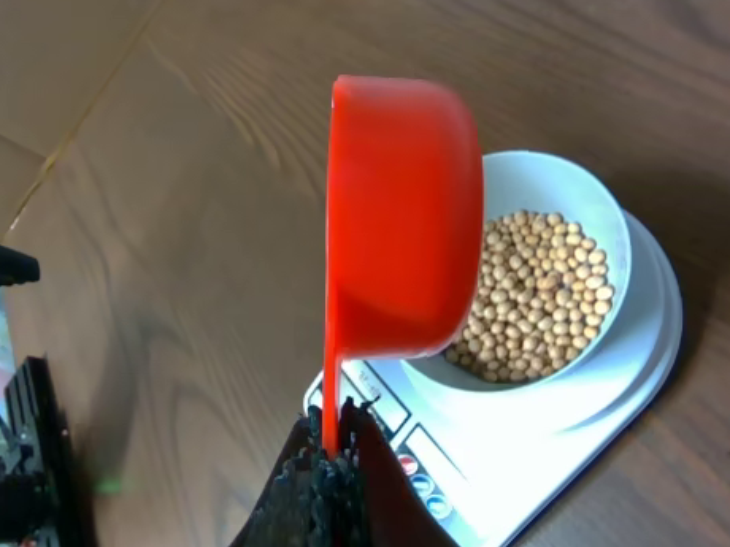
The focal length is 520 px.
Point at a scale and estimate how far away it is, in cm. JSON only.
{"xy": [587, 403], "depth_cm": 23.7}
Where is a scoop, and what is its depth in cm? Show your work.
Location: (405, 200)
Opposite edges: (327, 265), (476, 269)
Apparent size = sqrt((476 - 327)^2 + (269 - 265)^2) = 149 px
Actual size: about 2.8 cm
Distance from the camera = focal length * actual size / apparent size = 520 * 2.8 / 149 = 9.8 cm
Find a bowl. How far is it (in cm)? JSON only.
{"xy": [535, 181], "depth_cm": 25.2}
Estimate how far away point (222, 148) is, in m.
0.56
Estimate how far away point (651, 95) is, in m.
0.30
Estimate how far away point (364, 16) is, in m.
0.49
